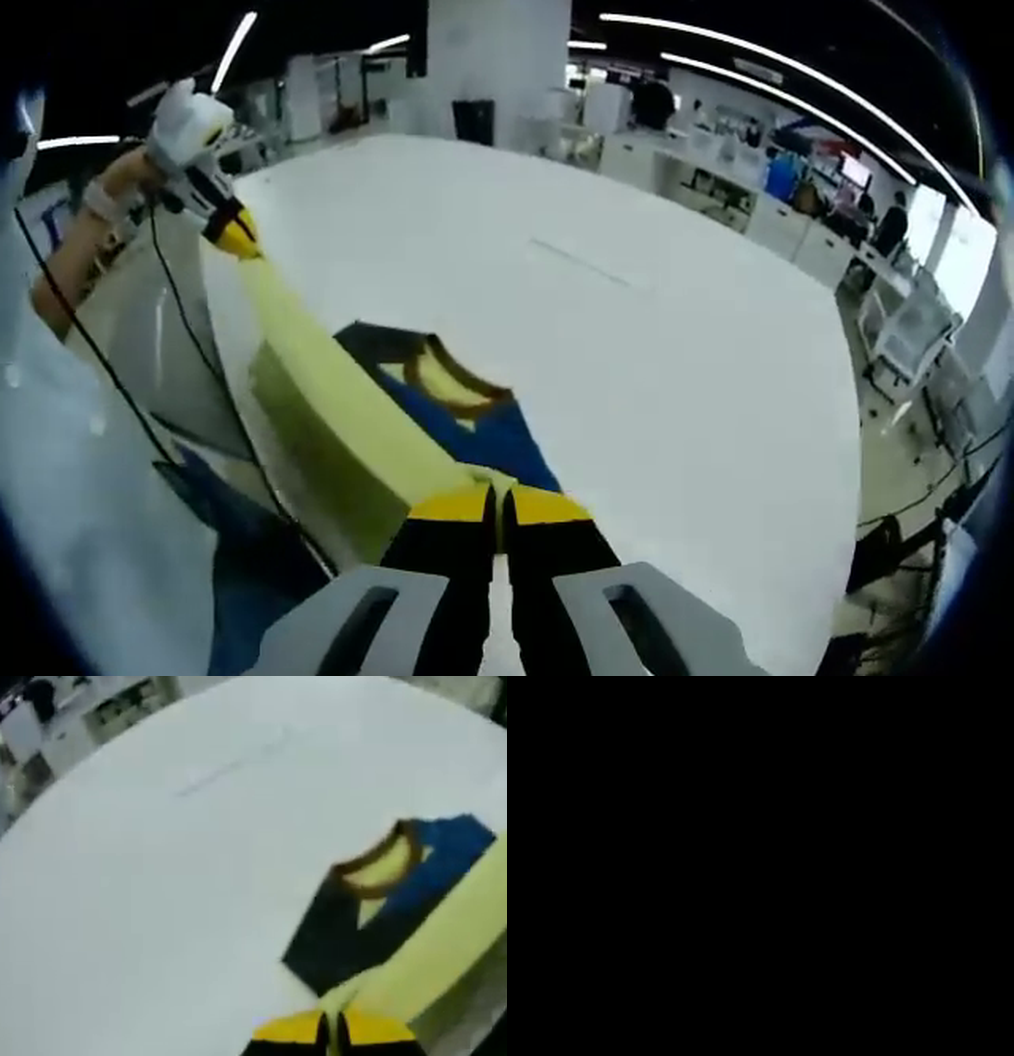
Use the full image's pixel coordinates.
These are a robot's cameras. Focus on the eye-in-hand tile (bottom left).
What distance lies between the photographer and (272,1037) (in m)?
0.09

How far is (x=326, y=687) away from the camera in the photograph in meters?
0.71

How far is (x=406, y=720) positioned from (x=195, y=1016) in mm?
677

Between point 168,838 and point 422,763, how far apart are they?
44.7cm

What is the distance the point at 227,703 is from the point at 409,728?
0.52 m

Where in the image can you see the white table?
(127,883)

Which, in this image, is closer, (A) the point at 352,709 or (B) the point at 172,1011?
(B) the point at 172,1011

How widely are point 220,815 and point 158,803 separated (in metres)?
0.15

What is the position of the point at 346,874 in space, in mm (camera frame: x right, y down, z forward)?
(109, 9, 326)

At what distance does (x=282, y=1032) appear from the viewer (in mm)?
90

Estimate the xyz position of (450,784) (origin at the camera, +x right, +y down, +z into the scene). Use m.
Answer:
(0.311, -0.144, 0.381)

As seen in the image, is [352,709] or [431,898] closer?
[431,898]

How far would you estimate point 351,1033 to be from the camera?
84 millimetres

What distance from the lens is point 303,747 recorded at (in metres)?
0.52

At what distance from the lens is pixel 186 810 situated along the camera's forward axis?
487 mm

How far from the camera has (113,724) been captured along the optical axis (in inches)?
132.38

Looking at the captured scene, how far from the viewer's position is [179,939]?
34.1cm

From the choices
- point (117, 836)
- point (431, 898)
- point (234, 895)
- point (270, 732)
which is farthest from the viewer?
point (270, 732)

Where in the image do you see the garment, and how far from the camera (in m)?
(377, 909), 0.289 m
